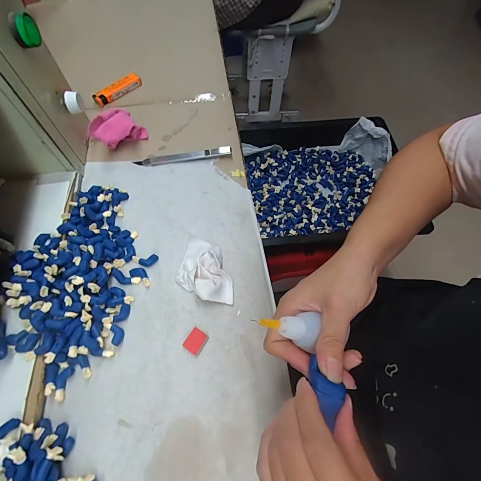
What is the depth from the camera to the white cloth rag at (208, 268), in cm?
30.9
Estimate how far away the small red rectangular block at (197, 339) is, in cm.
28.2
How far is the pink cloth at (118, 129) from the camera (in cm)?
39.1
